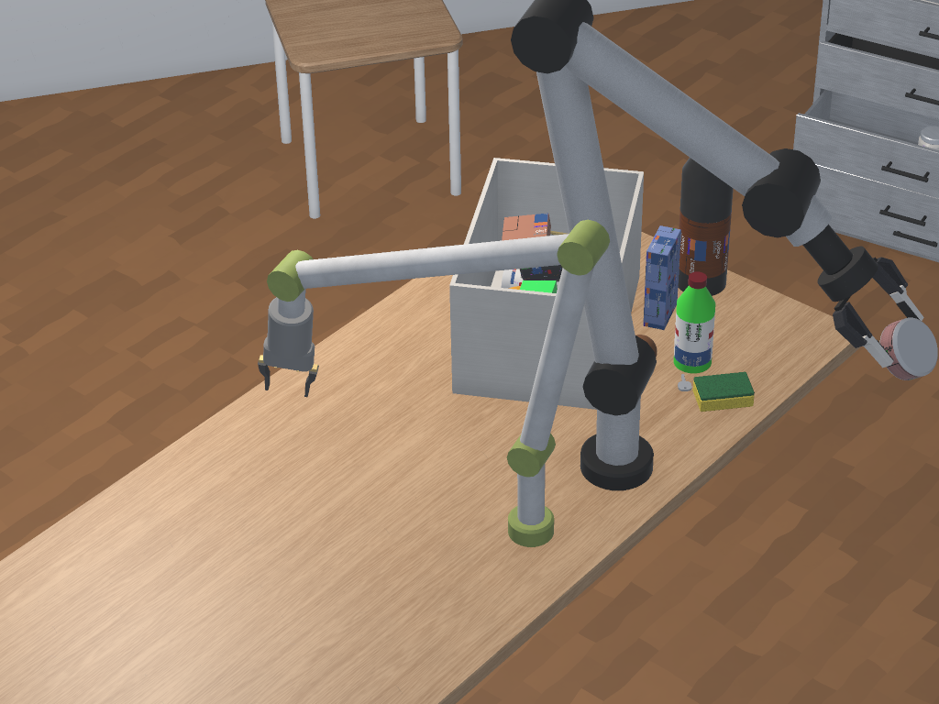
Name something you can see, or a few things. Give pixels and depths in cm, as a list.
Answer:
- can (910,348): 296.1 cm

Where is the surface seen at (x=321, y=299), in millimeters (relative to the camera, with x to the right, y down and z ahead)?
(-365, -130, 5206)

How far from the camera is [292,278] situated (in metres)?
3.039

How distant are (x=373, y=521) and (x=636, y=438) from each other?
0.425 m

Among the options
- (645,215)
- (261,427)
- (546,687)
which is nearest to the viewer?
(261,427)

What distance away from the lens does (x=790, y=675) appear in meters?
4.186

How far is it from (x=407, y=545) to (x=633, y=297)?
0.710 meters

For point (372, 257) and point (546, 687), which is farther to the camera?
point (546, 687)

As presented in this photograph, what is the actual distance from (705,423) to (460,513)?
0.447m

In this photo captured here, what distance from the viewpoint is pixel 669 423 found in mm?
3410

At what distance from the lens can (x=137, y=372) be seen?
4.986 meters

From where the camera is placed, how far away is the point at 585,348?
3369 millimetres

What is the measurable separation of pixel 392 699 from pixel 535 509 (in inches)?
15.14

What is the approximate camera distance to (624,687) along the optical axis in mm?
4166

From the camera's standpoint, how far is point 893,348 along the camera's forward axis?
9.678 feet

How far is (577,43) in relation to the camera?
2.862 metres

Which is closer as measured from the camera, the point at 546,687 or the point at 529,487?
the point at 529,487

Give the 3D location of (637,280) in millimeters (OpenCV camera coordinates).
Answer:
(295, -126, 3703)
